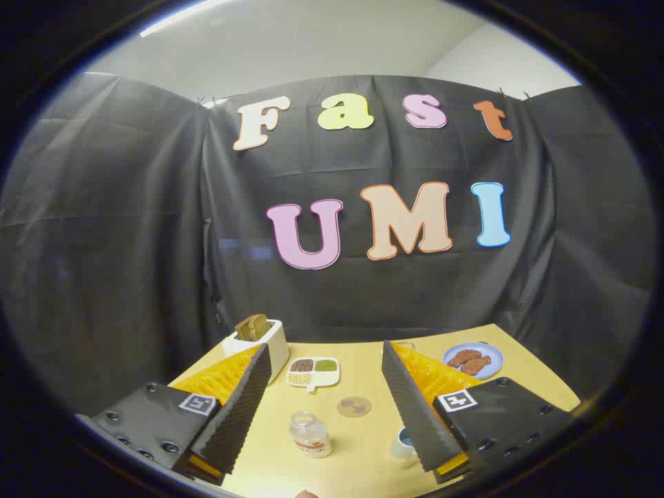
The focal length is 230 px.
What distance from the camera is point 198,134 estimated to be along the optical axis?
2.617 feet

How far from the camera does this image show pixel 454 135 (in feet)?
2.461

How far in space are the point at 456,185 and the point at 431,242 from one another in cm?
28.6

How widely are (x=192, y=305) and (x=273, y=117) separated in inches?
38.07

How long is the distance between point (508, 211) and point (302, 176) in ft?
2.869

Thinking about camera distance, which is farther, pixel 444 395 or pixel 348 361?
pixel 348 361

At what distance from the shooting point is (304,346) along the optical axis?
727 millimetres

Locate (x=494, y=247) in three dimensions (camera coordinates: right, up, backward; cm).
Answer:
(66.5, 1.3, -75.9)

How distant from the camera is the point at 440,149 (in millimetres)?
763

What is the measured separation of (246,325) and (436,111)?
47.01 inches

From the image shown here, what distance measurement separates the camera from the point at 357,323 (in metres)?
0.851

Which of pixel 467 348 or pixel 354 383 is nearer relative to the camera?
pixel 354 383

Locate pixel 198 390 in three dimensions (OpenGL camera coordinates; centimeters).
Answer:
(-6.1, -7.3, -7.0)

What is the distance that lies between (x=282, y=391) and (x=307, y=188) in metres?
0.780

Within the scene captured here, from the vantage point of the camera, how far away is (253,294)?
2.912 feet

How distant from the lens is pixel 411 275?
0.810 meters

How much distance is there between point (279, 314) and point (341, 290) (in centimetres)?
28.6

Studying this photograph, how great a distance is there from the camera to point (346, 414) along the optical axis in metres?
0.376

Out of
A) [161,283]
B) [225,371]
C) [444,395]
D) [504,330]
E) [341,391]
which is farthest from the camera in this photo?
[504,330]

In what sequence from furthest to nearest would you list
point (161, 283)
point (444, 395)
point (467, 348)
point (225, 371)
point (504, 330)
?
point (504, 330)
point (161, 283)
point (467, 348)
point (225, 371)
point (444, 395)

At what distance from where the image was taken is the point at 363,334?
851mm

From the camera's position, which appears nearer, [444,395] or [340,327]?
[444,395]

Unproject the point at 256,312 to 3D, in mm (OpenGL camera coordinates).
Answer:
(-323, -306, -892)
